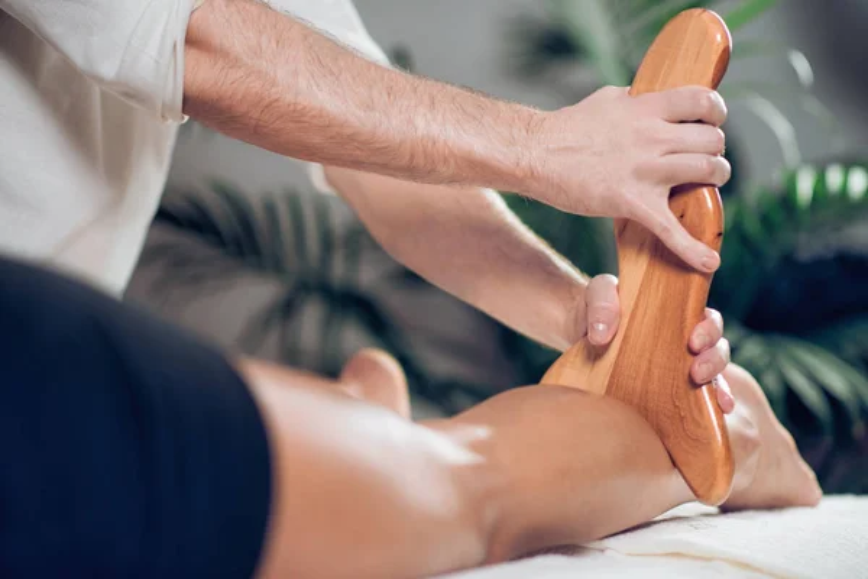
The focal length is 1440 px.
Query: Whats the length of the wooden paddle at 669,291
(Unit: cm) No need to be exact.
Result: 35cm.
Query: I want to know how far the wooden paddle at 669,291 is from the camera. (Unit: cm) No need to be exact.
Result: 107cm.
